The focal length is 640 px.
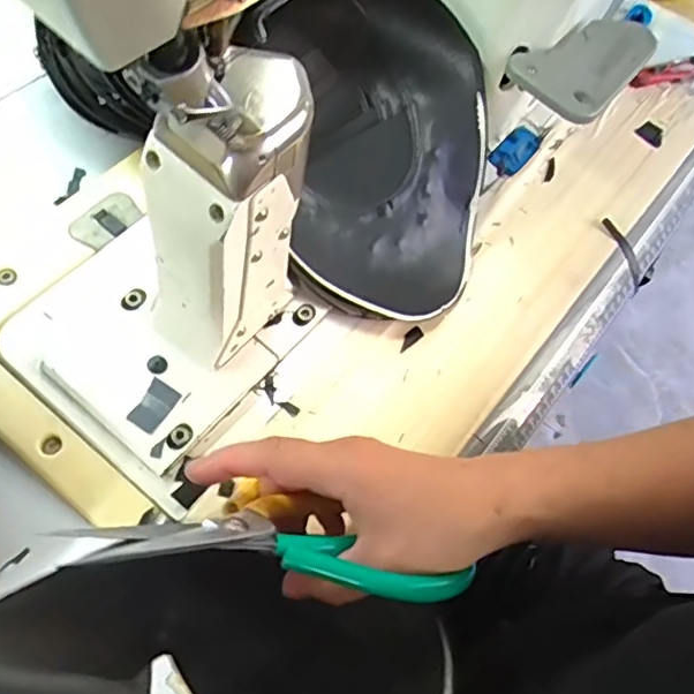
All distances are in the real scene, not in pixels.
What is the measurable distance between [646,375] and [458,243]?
99.5 centimetres

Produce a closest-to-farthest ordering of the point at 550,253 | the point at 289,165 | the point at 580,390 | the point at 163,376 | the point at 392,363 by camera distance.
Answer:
the point at 289,165
the point at 163,376
the point at 392,363
the point at 550,253
the point at 580,390

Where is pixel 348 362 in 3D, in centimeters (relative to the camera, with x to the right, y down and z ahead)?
(0.1, 1.1, 42.9)

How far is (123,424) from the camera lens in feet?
1.233

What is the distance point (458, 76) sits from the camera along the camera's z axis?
1.422ft

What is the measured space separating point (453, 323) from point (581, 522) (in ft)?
0.595

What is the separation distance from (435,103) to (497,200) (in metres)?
0.099

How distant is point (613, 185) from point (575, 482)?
1.060 ft

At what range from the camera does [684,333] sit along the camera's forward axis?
1342mm

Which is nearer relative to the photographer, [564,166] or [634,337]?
[564,166]

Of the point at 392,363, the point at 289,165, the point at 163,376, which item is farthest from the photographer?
the point at 392,363

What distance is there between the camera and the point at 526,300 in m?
0.460

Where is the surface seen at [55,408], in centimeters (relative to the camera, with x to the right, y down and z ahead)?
(-17.3, 3.7, 38.2)

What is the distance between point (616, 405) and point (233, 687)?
1.164 metres

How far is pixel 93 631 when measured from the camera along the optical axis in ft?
0.739

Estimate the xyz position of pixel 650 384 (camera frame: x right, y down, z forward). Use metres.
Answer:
(0.613, 0.076, 1.293)

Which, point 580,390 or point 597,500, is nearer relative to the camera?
point 597,500

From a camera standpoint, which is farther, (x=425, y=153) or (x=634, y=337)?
(x=634, y=337)

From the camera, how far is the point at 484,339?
0.449 metres

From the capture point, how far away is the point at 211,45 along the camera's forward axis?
0.766 feet

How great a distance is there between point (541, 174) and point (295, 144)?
300mm

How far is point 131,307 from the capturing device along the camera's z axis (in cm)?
40.6

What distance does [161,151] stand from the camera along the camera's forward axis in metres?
0.282
